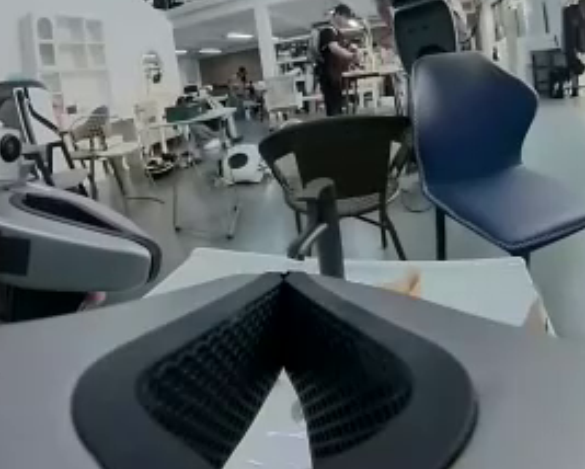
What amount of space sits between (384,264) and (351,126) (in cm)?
42.5

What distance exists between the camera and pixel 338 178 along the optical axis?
3.109ft

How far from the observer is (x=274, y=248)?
1.693m

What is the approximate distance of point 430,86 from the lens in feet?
2.782

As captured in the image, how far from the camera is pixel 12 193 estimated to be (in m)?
0.157

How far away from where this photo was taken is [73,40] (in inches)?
105.15

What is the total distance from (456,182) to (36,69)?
11.084ft

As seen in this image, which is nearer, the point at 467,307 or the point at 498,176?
the point at 467,307

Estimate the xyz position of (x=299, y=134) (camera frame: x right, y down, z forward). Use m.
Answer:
(0.018, -0.264, 0.865)

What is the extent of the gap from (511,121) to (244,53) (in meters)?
6.270

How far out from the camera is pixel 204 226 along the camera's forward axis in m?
2.023

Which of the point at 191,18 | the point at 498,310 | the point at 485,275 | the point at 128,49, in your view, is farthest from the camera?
the point at 191,18

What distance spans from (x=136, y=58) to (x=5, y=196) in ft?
14.932

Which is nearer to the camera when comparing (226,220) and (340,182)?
(340,182)

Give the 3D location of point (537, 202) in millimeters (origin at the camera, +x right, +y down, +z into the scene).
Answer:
(599, -40, 723)

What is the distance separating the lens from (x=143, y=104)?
3618mm

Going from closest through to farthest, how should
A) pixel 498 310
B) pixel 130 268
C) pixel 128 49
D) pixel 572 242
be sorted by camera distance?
pixel 130 268 < pixel 498 310 < pixel 572 242 < pixel 128 49

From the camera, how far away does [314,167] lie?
92.8cm

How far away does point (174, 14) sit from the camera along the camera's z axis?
542.8 cm

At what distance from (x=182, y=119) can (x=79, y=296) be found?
1.579 metres

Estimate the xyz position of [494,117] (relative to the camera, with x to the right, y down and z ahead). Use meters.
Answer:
(0.626, -0.321, 0.885)

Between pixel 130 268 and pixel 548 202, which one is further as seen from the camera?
pixel 548 202

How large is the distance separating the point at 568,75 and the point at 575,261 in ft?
12.555
